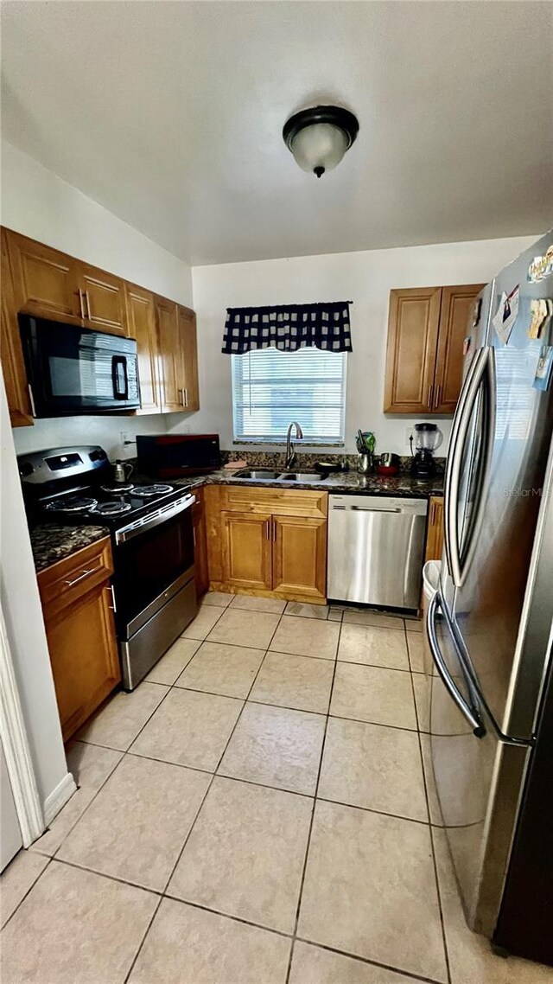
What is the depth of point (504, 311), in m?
1.047
